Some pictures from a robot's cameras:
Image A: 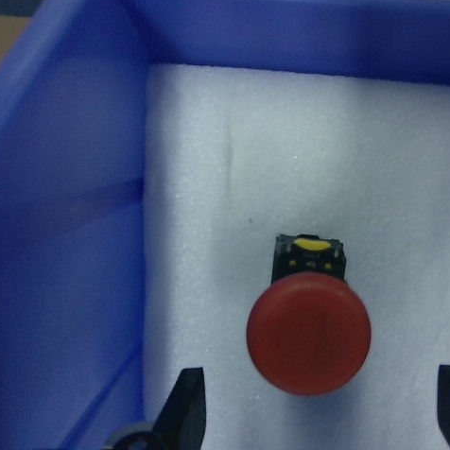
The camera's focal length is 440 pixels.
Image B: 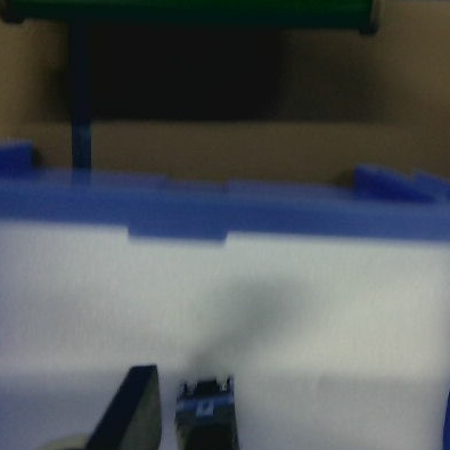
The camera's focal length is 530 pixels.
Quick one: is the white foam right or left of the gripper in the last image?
right
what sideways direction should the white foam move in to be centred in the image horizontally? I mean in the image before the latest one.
left
